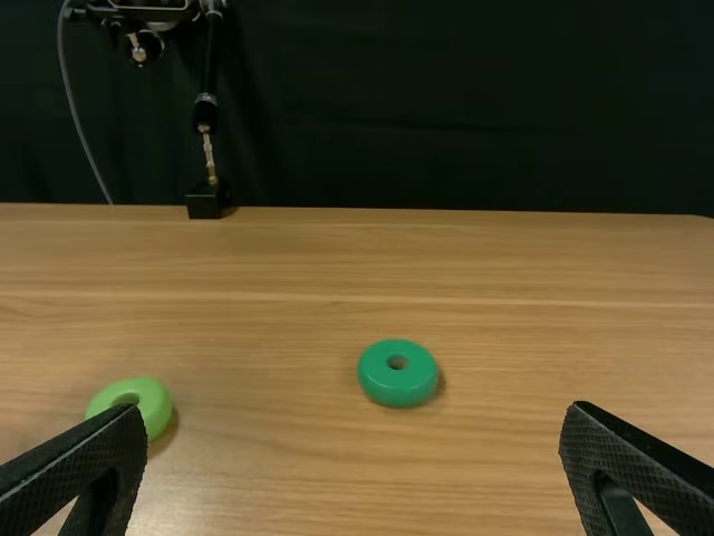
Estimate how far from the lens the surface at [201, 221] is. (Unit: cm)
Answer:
Around 58 centimetres
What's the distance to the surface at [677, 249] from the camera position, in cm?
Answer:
Around 51 centimetres
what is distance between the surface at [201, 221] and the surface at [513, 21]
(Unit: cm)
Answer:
Around 51 centimetres
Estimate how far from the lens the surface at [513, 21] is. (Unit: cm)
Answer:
Around 59 centimetres
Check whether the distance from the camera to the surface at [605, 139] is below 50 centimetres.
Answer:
No
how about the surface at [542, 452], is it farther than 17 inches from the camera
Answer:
No
